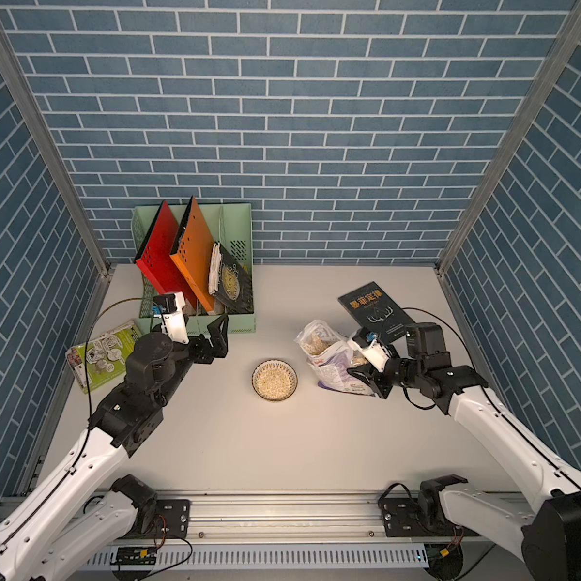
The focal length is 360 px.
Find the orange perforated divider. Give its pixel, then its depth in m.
(194, 238), 0.902 m
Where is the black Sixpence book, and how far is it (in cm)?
(235, 293), 101.3 cm
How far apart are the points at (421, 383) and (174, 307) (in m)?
0.451
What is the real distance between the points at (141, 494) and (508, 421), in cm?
62.3
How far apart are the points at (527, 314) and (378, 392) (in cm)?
47.5
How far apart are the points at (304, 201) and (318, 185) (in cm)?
6.8
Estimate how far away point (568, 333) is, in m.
0.769
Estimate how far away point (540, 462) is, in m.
0.453
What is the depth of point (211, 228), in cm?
106.3
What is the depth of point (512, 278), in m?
0.936
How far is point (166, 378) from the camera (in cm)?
54.5
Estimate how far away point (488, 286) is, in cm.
103.8
